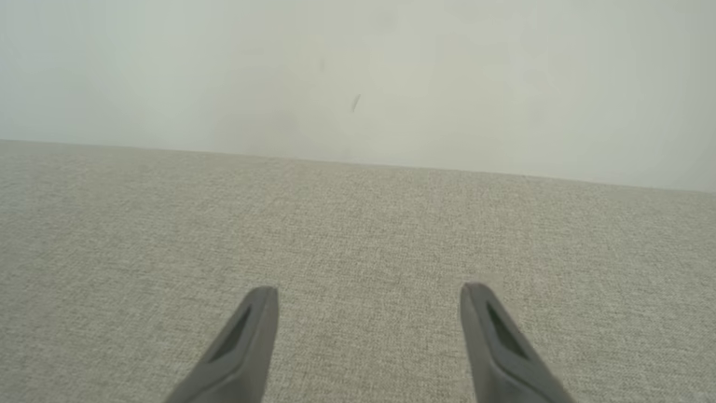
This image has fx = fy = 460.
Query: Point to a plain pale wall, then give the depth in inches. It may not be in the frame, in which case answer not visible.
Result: x=384, y=28, 17.8 inches
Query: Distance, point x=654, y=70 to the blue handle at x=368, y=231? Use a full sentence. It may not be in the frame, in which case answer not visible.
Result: not visible
